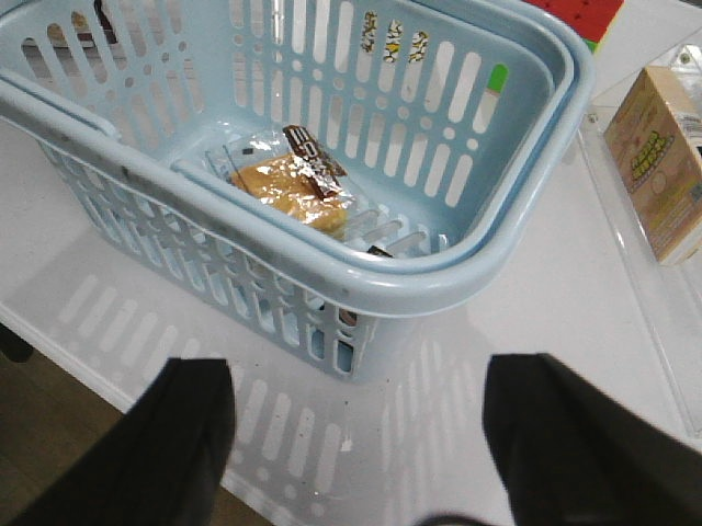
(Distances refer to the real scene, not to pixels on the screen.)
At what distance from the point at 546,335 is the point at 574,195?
0.510ft

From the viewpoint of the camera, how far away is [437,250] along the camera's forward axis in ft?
1.46

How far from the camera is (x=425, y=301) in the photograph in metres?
0.21

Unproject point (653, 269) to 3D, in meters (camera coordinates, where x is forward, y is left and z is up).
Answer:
(0.456, -0.256, -0.016)

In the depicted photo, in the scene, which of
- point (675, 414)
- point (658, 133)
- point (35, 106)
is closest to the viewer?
point (35, 106)

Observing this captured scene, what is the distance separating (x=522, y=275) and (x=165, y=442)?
40.0 cm

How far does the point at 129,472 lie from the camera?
2.91 inches

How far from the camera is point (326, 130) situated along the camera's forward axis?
0.46 m

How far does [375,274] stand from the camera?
205 millimetres

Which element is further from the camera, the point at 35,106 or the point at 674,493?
the point at 35,106

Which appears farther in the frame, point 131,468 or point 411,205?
point 411,205

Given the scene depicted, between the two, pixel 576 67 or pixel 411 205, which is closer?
pixel 576 67

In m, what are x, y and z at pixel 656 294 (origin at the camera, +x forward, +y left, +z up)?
(0.442, -0.251, -0.036)

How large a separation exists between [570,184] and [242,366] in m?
0.34

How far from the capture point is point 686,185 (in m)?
0.42

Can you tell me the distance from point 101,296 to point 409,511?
0.26 meters

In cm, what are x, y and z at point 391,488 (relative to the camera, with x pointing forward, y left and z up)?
(34.2, -2.7, -15.0)

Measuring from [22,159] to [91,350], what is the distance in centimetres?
20.2

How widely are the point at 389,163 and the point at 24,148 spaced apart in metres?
0.32

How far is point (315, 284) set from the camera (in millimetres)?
214

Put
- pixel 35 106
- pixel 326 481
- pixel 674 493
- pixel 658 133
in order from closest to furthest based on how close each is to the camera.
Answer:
pixel 674 493
pixel 35 106
pixel 326 481
pixel 658 133

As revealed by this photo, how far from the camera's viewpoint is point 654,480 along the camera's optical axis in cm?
6.5

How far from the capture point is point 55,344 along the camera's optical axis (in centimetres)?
37.8
